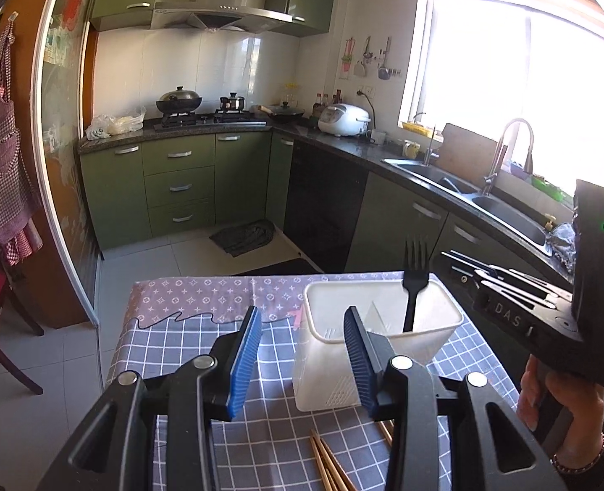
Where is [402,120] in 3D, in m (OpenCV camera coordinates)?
(0.630, -0.787, 1.409)

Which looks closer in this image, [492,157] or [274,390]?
[274,390]

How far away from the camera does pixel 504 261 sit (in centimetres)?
62.9

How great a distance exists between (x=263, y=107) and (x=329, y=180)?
32.65 inches

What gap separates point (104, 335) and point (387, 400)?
1.414 m

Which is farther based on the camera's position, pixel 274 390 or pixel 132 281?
pixel 132 281

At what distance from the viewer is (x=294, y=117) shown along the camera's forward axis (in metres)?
1.791

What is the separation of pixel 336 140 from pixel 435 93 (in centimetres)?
72.7

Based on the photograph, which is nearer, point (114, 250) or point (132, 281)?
point (132, 281)

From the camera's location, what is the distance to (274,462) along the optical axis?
199mm

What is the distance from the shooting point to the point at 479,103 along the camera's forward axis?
3.351 feet

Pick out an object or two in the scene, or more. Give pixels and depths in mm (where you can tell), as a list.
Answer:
- worktop [178, 354]: 296 mm
- fork [414, 278]
- holder [333, 311]: 236 mm
- tiled floor [198, 257]: 1599 mm

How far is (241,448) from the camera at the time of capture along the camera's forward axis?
8.15 inches

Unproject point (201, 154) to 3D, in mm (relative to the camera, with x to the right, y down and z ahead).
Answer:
(-623, -566, 1451)

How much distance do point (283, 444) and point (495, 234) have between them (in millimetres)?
796

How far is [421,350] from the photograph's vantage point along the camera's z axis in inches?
7.88

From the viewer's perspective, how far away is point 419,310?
24.5 cm

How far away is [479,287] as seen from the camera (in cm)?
12.3
